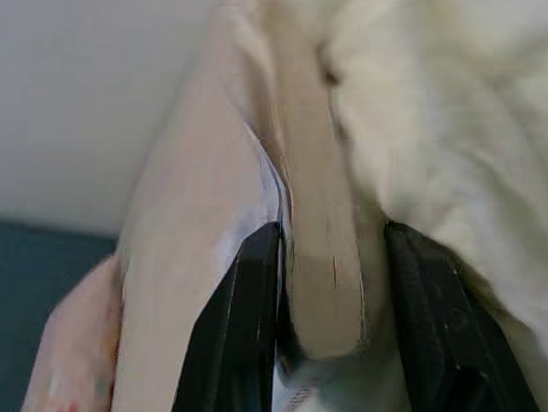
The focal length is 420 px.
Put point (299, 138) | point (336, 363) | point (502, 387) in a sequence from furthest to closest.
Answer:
point (299, 138) > point (336, 363) > point (502, 387)

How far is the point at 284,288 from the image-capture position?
3.41 inches

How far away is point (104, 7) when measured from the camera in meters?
0.83

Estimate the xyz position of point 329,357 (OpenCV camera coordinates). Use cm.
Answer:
(1.1, 2.9, 8.2)

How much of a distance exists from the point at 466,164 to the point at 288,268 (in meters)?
0.04

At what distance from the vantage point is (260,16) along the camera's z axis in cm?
14.9

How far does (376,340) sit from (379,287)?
11mm

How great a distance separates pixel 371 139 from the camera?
0.11m

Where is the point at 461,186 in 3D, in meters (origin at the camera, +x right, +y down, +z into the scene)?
(0.038, -0.004, 0.083)

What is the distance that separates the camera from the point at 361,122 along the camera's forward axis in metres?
0.12

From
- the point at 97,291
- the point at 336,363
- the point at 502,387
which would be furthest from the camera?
the point at 97,291

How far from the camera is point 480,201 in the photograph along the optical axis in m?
0.08

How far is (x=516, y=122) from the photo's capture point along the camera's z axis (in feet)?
0.27

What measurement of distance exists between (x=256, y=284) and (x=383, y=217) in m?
0.04

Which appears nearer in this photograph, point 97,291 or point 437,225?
point 437,225

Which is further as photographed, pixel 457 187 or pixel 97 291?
pixel 97 291

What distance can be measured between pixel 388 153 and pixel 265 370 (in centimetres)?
5.8

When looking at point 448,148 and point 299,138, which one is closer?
point 448,148

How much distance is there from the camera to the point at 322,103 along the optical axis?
4.94 inches

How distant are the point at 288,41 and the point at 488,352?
0.376 feet

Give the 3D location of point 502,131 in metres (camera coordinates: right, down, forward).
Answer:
(0.046, -0.015, 0.081)

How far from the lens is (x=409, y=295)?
0.268 ft
